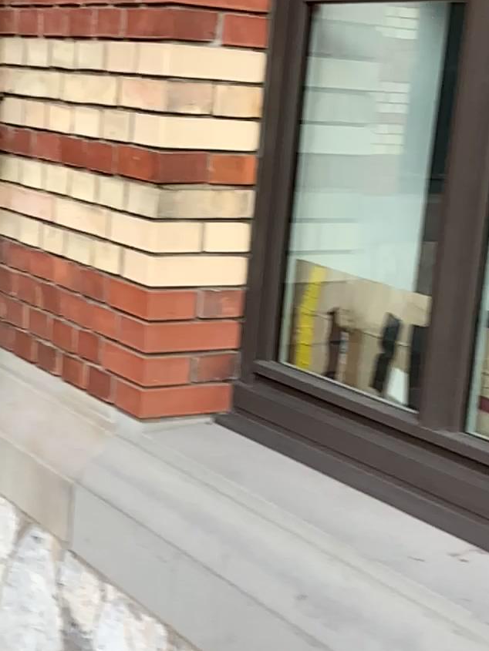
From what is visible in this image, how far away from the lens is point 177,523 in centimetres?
230

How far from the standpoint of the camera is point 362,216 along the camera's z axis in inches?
113

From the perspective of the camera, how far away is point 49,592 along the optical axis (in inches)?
106

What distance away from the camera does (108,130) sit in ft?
8.56

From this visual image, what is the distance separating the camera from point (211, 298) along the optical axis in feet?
8.43

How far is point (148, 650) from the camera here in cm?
238

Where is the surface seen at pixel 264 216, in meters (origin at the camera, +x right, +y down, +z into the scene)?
(0.04, -0.23, 2.58)

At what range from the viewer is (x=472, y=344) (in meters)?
2.20

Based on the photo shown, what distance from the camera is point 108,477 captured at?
2.52 meters

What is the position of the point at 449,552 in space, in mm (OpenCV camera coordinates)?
(328, 365, 2019)

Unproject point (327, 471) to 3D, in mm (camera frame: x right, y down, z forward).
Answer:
(157, 278, 2369)

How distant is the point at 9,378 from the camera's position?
9.78ft
